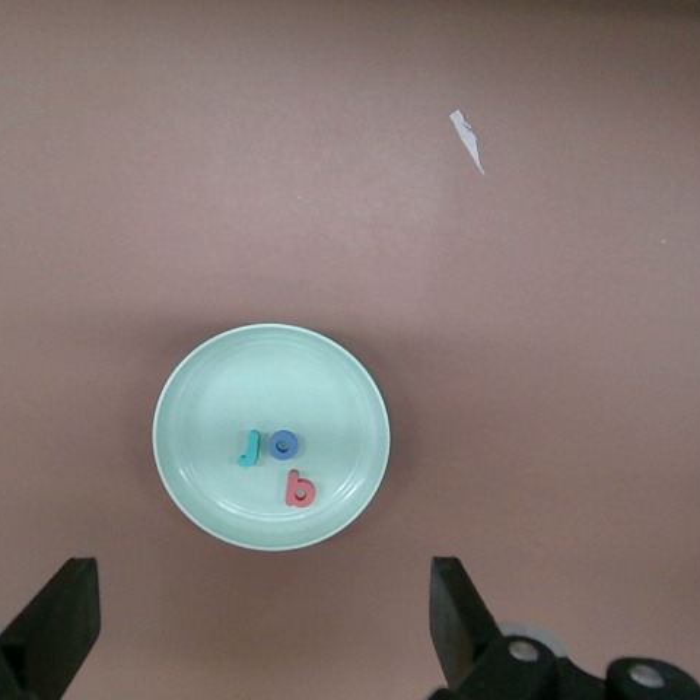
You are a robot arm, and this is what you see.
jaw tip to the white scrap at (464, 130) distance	0.403m
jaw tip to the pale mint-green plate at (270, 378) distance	0.325m
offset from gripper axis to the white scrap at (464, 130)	right by 0.141m / up by 0.218m
